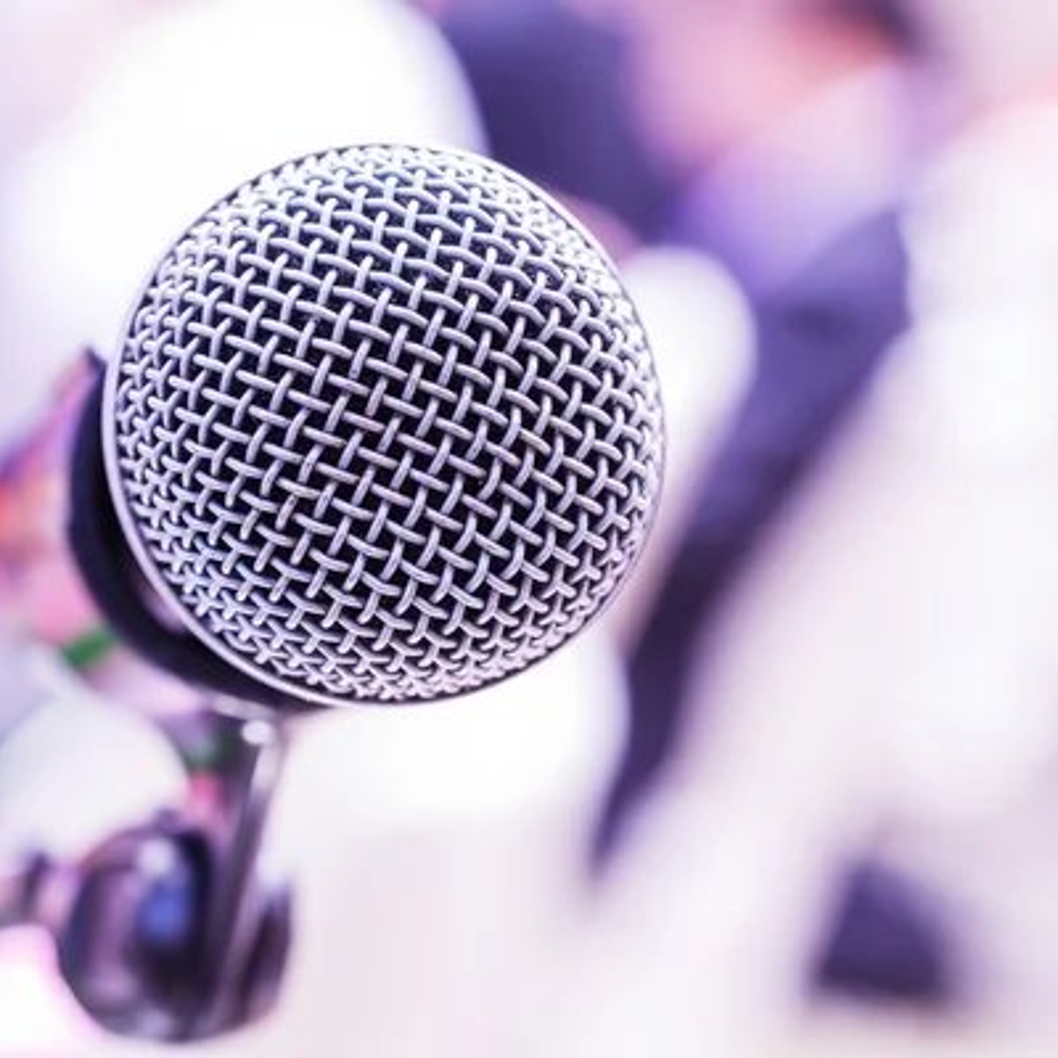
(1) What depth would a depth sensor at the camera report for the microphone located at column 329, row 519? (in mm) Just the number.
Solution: 251
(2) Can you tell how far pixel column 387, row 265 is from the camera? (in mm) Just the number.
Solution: 251
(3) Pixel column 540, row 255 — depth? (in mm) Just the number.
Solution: 255
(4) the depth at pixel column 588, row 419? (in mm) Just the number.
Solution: 254
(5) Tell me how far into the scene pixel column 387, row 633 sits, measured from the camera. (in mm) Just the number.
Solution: 254
